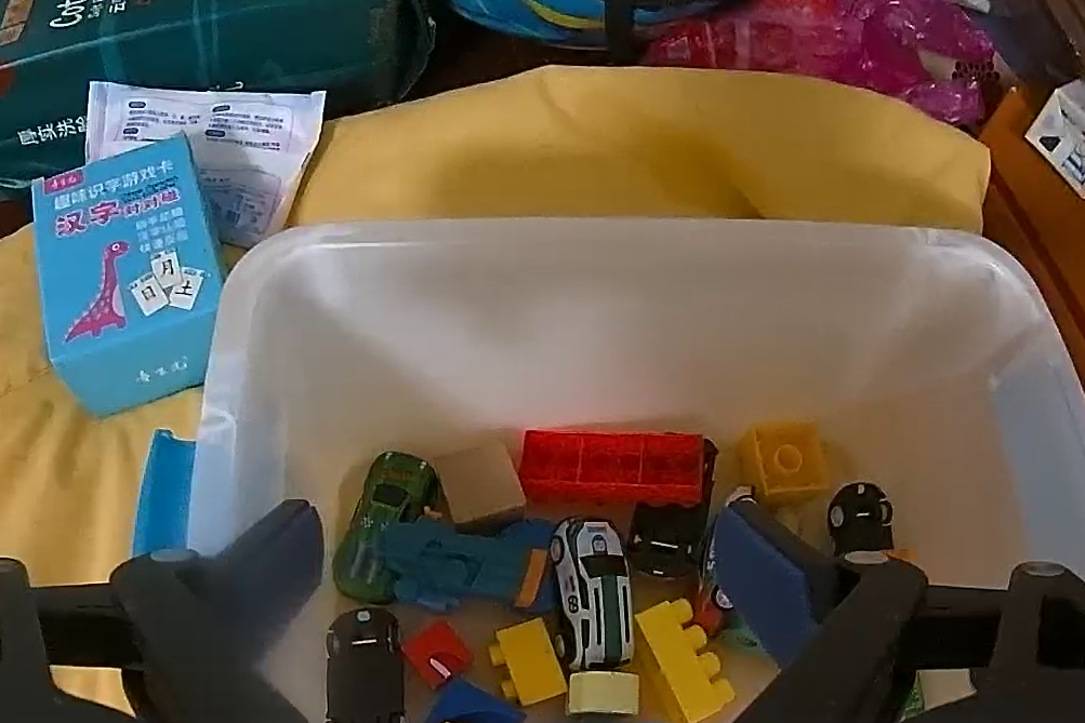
Prompt: If the green cotton-towel pack drifted to the left in the image and the red brick @ (618, 466) didn't move, would the two get closer horizontally?
Response: no

Prompt: Rotate the picture 90 degrees anticlockwise: which edge, bottom or top, is the pink bag @ (863, 30) now closer to?
Response: top

Prompt: Does the left side of the frame lie nearer to the pink bag @ (863, 30) than the right side does?
Response: no

Prompt: In a left-to-right scan of the image, is the blue card box @ (129, 291) met before or after the midpoint?
Response: before

